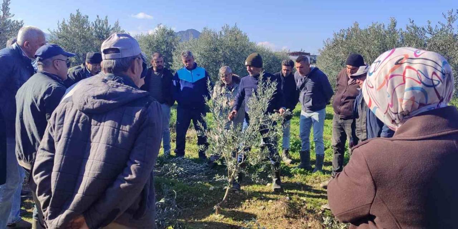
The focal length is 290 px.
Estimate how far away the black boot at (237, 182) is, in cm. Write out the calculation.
Opposite edges: (238, 172), (236, 190)
Physical size ≈ 31.6 cm
Apparent size = √((238 − 236)² + (190 − 172)²) = 18 px
Distance = focal length × physical size / apparent size = 290 × 31.6 / 18 = 509.1 cm
